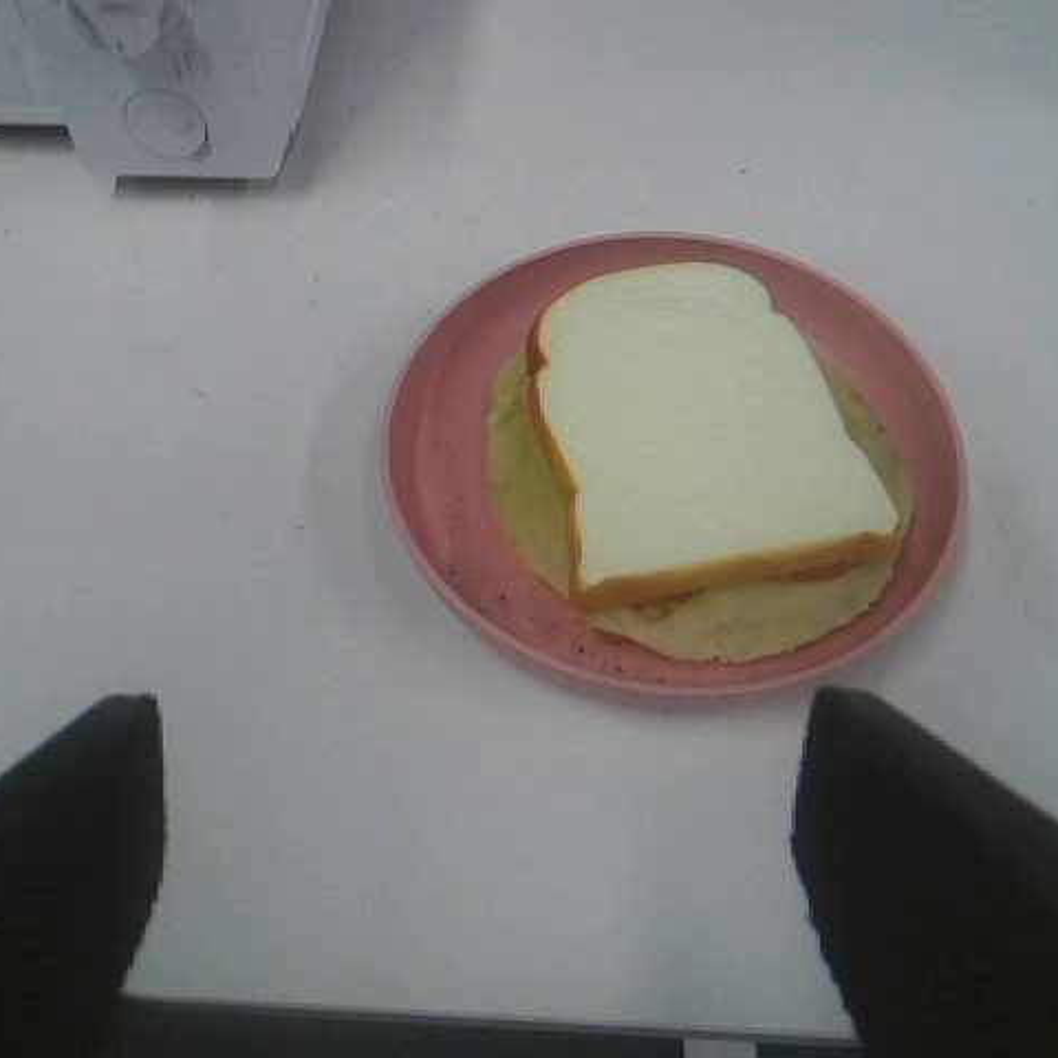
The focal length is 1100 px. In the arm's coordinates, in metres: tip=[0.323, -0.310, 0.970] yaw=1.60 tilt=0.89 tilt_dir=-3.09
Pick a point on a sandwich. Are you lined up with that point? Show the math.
Sandwich: at (706, 430)
Where the gripper would land if lowered straight down: (490, 1000)
Offset right in the picture ≈ 0.076 m
Offset up in the picture ≈ 0.172 m
Picture right, in the arm's axes = (cos(yaw), sin(yaw)) = (cos(1.60), sin(1.60)) = (-0.029, 1.000)
Picture up, in the arm's axes = (-sin(yaw), cos(yaw)) = (-1.000, -0.029)
Move = offset right × picture right + offset up × picture up = 0.076 × (-0.029, 1.000) + 0.172 × (-1.000, -0.029) = (-0.174, 0.071) m
Goal = tip + move = (0.323, -0.310) + (-0.174, 0.071) = (0.149, -0.239) m
Length of the move = √((-0.174)² + 0.071²) = 0.188 m
Lined up (within 0.02 m)? 0.188 ≥ 0.02, so no
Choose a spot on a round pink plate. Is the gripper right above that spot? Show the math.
Round pink plate: at (437, 474)
Where the gripper would land if lowered straight down: (490, 1000)
Offset right in the picture ≈ -0.019 m
Offset up in the picture ≈ 0.186 m
Picture right, in the arm's axes = (cos(yaw), sin(yaw)) = (cos(1.60), sin(1.60)) = (-0.029, 1.000)
Picture up, in the arm's axes = (-sin(yaw), cos(yaw)) = (-1.000, -0.029)
Move = offset right × picture right + offset up × picture up = -0.019 × (-0.029, 1.000) + 0.186 × (-1.000, -0.029) = (-0.185, -0.024) m
Goal = tip + move = (0.323, -0.310) + (-0.185, -0.024) = (0.138, -0.334) m
Length of the move = √((-0.185)² + (-0.024)²) = 0.187 m
Lined up (within 0.02 m)? 0.187 ≥ 0.02, so no
